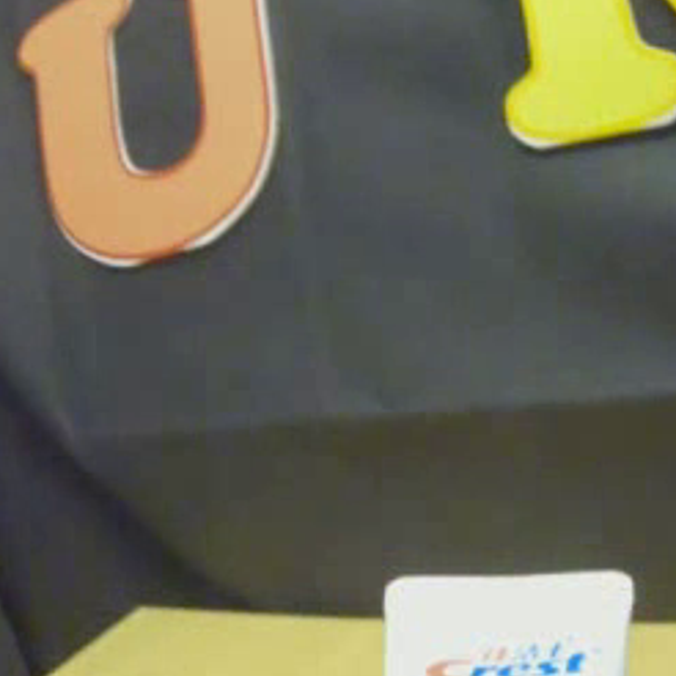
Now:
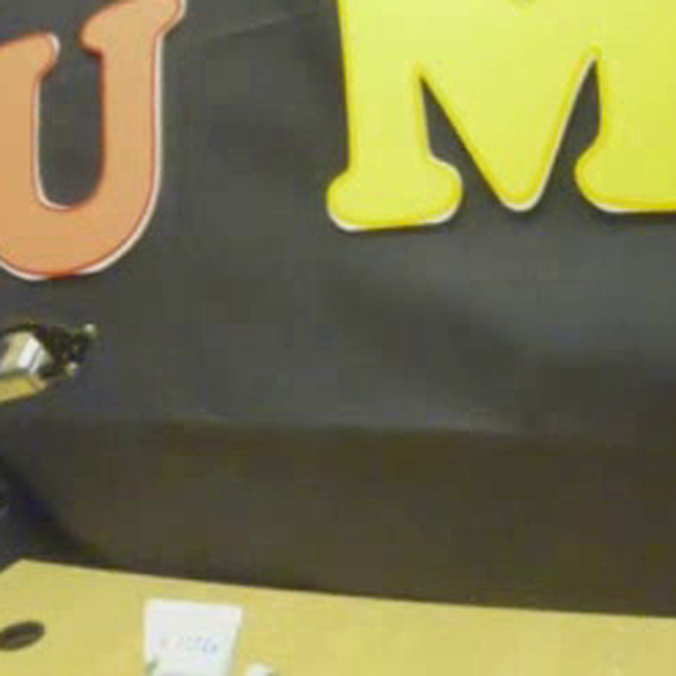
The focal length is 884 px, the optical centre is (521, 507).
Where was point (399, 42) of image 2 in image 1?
out of view
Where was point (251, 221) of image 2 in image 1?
[403, 154]
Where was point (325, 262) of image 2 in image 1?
[510, 194]
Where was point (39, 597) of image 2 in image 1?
[166, 653]
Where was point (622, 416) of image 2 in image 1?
out of view
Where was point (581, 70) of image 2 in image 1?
out of view
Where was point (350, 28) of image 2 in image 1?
out of view
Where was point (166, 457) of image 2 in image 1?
[321, 461]
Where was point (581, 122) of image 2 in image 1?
out of view
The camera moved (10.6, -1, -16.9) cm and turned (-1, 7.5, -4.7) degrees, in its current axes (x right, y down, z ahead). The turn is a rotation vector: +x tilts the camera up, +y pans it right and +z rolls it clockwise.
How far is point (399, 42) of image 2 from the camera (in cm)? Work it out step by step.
Same point in image 1: out of view, so can't triangulate
Depth ≈ 59.9 cm
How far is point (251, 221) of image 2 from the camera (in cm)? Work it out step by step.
Same point in image 1: (403, 154)
Lens distortion: too large to triangulate
Depth ≈ 68.9 cm
